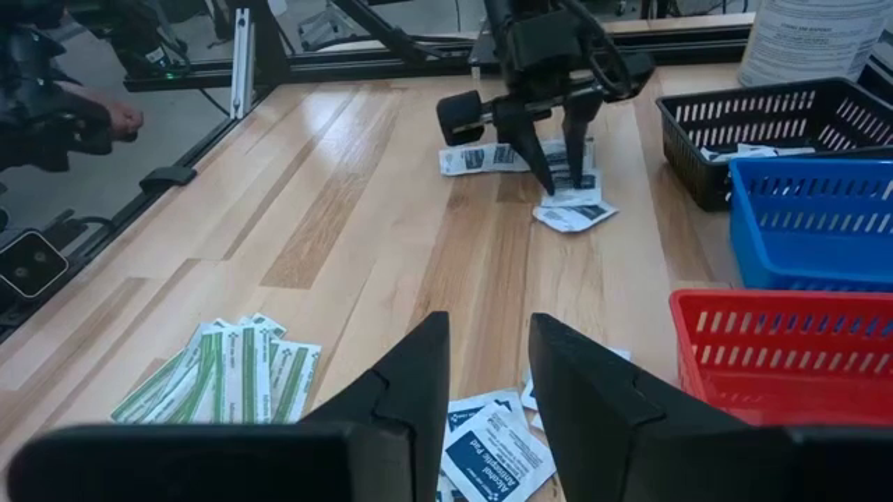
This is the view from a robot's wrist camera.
Horizontal move in the image needed to bring the white packet at (565, 221) to the red basket at (786, 350): right.
Vertical direction in the photo, the white packet at (565, 221) to the red basket at (786, 350): down.
the white packet at (565, 221) is the destination; in depth from the camera, the red basket at (786, 350) goes farther
